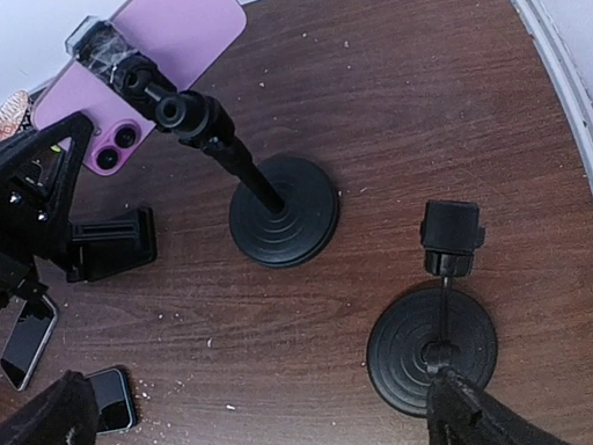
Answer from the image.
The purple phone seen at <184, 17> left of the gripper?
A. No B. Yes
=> B. Yes
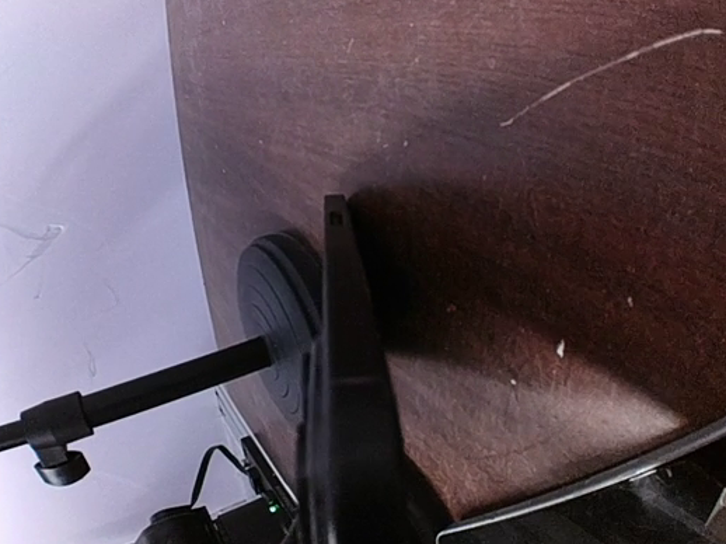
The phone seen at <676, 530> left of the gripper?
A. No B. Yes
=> A. No
